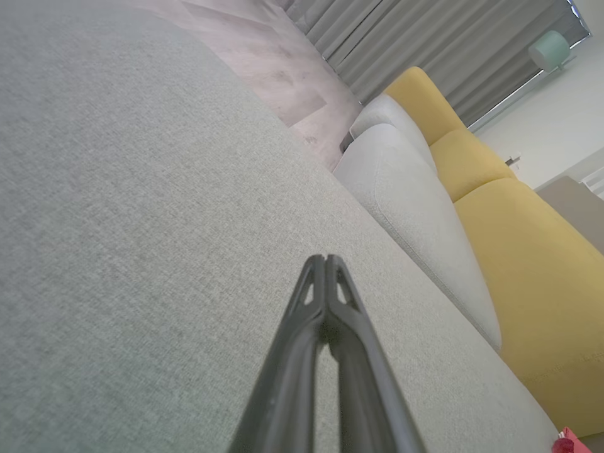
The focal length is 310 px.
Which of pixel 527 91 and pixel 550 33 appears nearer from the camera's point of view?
pixel 550 33

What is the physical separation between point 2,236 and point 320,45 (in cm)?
370.5

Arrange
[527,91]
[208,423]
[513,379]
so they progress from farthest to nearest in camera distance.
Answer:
[527,91]
[513,379]
[208,423]

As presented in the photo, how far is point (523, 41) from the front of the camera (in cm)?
281.9

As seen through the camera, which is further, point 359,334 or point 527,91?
point 527,91

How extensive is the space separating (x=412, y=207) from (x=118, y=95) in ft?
2.085

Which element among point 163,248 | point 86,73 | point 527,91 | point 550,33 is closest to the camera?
point 163,248

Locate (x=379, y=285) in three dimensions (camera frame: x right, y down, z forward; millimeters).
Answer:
(79, 60, 304)

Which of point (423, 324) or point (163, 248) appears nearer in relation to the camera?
point (163, 248)

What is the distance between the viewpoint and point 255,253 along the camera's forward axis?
21.2 centimetres

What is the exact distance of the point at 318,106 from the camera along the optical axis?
2027 mm

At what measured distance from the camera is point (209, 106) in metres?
0.294

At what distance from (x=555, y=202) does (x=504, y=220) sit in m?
0.584

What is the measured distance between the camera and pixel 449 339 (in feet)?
1.148

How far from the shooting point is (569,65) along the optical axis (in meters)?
2.516

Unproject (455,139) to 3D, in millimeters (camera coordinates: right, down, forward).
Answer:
(1173, -667, 2281)

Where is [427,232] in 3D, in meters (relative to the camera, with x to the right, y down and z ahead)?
(0.293, 0.014, 0.698)

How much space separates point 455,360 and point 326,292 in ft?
1.055

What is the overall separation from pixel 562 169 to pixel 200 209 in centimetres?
209.5

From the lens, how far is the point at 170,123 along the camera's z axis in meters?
0.238

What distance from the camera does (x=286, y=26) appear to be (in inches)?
110.95

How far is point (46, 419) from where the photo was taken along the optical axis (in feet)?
0.344

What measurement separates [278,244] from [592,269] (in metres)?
0.987
